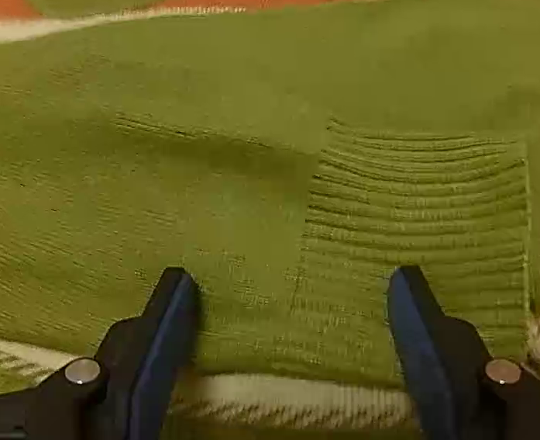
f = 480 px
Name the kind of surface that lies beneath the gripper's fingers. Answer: Soft fabric
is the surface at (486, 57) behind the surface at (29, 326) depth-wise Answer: Yes.
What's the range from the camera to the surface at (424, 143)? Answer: 13.3 cm.
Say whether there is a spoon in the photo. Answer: No, there isn't.
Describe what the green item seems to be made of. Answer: It seems to be made of knitted fabric.
